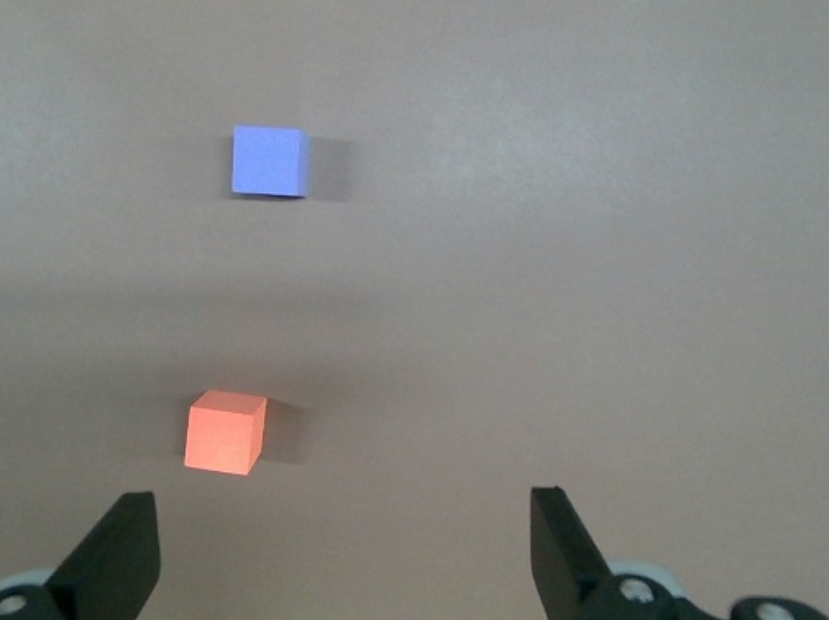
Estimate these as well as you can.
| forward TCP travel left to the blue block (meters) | 0.425 |
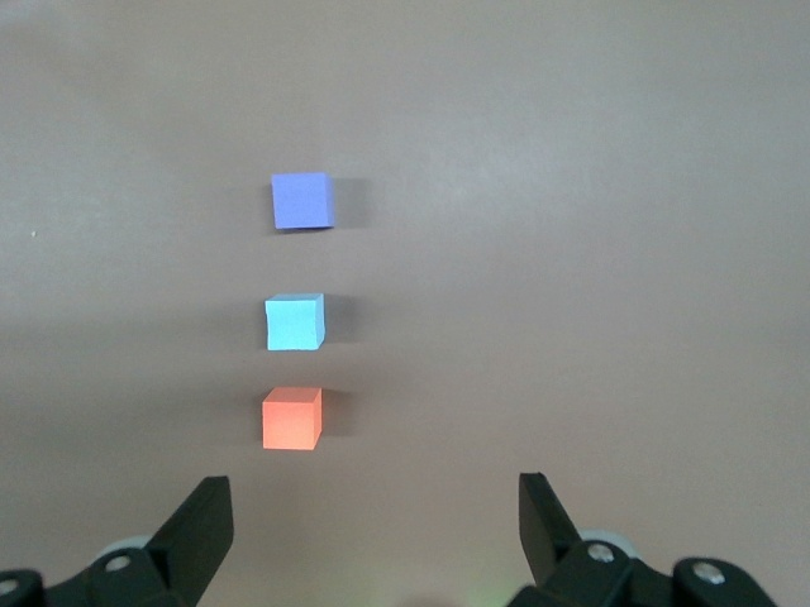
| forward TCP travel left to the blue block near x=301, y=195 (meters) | 0.404 |
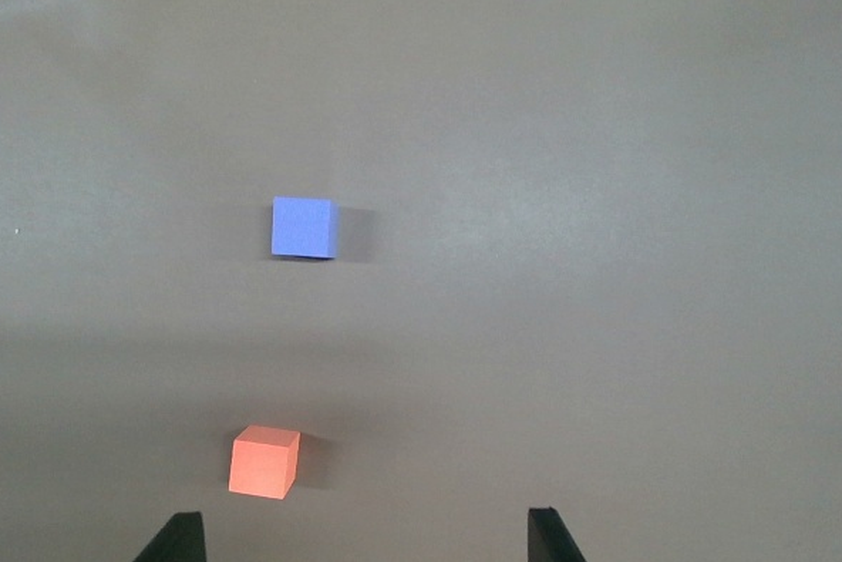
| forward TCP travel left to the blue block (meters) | 0.427 |
